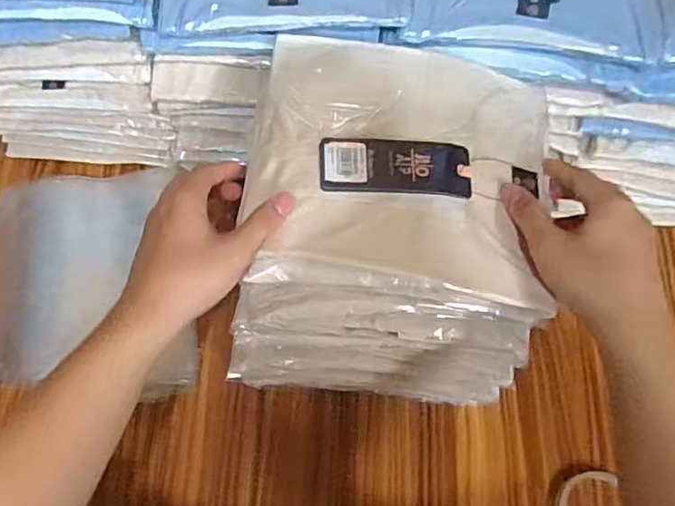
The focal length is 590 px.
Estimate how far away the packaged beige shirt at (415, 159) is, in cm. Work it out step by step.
Endpoints: (245, 183), (545, 183)
Actual size ≈ 24.3 cm
Size in the image = 545 - 245 = 300 px
Distance = focal length · actual size / size in the image = 590 · 24.3 / 300 = 47.8 cm
